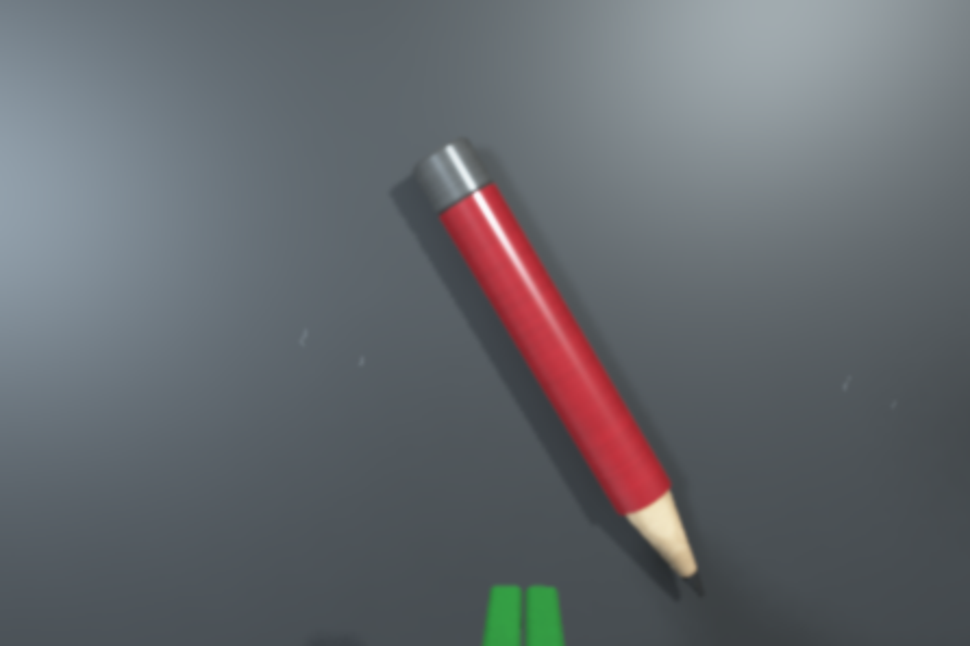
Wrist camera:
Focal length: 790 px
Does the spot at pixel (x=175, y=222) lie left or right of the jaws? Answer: left
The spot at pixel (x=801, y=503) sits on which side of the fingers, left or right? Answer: right
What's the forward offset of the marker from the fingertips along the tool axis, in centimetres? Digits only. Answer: 6.9
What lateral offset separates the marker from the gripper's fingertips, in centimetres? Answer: 0.7 to the right
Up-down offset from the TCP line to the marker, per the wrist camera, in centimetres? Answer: 1.5 up
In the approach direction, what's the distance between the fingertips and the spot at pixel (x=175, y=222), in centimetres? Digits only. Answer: 8.6
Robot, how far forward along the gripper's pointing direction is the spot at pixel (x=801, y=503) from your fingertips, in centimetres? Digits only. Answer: 7.3
